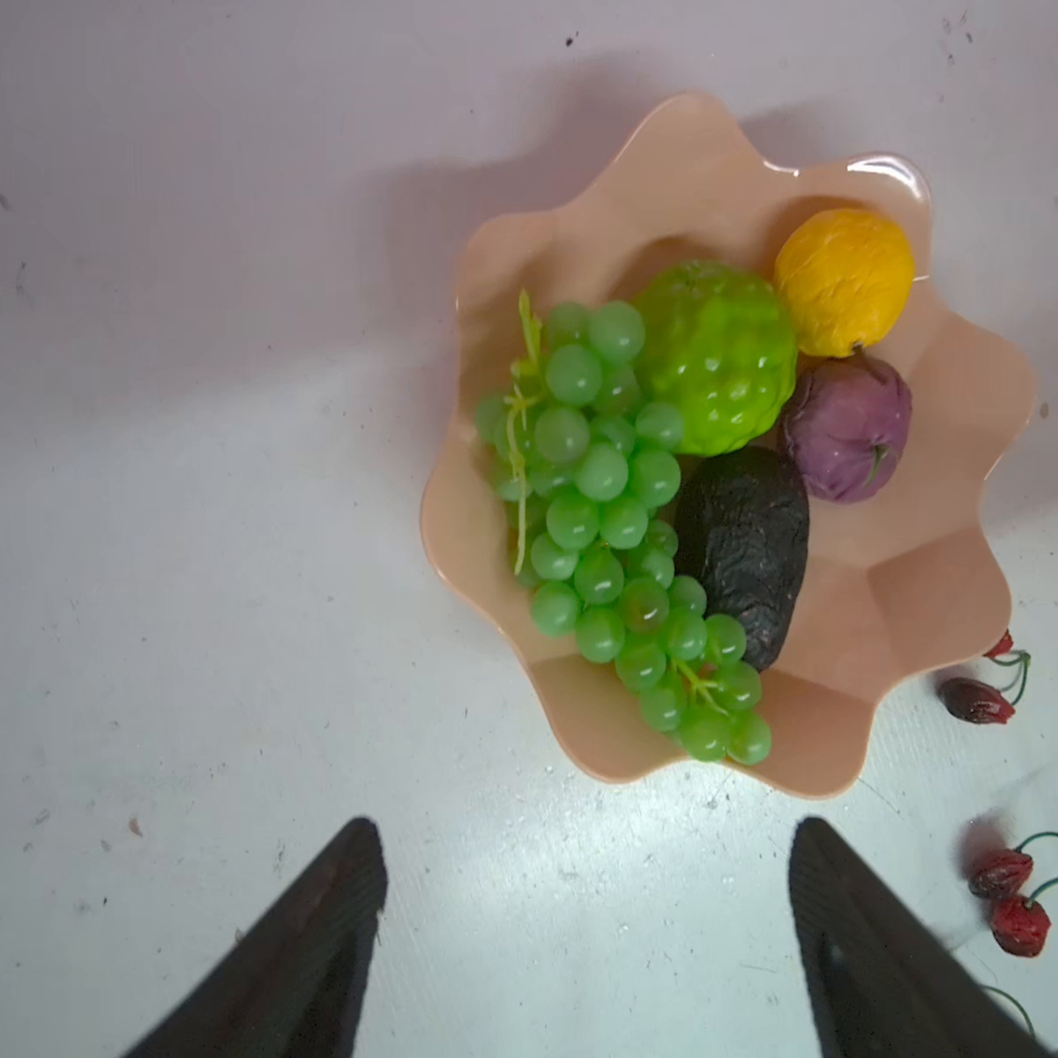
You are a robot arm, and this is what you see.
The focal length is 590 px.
- After rotating the image 180 degrees, would the bumpy lime-green ball be shown lower than the dark avocado?
- yes
- Which way should I slide the crop box to centre the dark avocado, right or left?
- right
- If the photo were read like a map with north at the top, which of the bumpy lime-green ball or the dark avocado would be further south?
- the dark avocado
- Would a gripper nudging the bumpy lime-green ball straight to the image's closest side edge push it left or right?
- right
